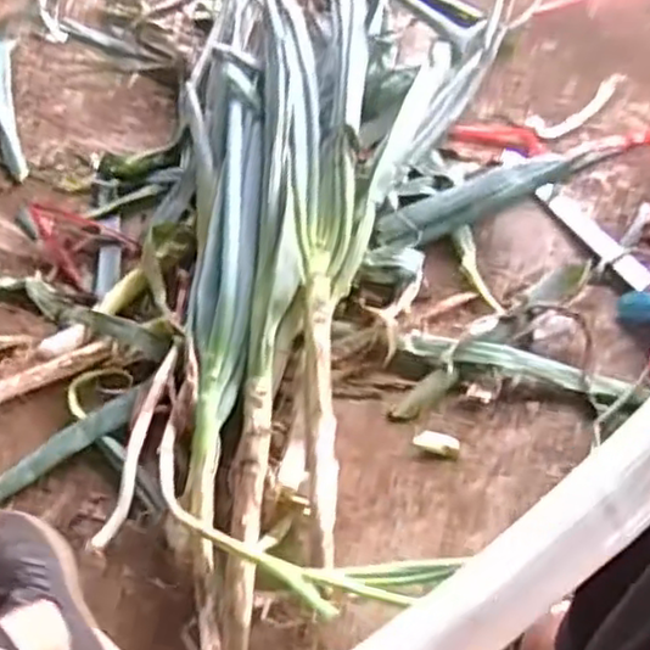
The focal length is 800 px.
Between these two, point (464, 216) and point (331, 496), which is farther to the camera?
point (464, 216)

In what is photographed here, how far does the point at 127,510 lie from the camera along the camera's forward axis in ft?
2.638

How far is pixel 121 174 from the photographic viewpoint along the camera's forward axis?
1109 mm

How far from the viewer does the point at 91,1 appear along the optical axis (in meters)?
1.364

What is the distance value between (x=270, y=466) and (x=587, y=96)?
74.5 centimetres

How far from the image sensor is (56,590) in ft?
2.288

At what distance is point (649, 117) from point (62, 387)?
2.865 ft

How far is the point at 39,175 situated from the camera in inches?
44.22

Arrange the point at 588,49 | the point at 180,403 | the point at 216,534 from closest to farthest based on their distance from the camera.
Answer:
the point at 216,534
the point at 180,403
the point at 588,49

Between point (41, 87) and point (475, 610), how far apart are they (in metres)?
1.218

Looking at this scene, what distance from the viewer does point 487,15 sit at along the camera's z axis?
1.271 meters

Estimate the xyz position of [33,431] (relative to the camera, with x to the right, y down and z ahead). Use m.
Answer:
(-0.336, 0.123, 0.894)

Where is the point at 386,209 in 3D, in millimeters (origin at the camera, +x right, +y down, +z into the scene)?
(77, -145, 1022)

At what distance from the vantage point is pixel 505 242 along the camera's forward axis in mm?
1045

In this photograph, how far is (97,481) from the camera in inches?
33.97

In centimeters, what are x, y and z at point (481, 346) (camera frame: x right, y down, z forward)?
(17.9, 2.5, 92.9)

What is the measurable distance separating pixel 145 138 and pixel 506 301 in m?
0.568

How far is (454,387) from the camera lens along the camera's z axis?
91.6cm

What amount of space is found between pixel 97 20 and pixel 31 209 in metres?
0.436

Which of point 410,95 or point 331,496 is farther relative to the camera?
point 410,95

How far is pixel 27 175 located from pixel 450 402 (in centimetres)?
67.5

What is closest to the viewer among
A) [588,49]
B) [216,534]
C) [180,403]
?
[216,534]

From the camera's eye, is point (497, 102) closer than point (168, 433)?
No
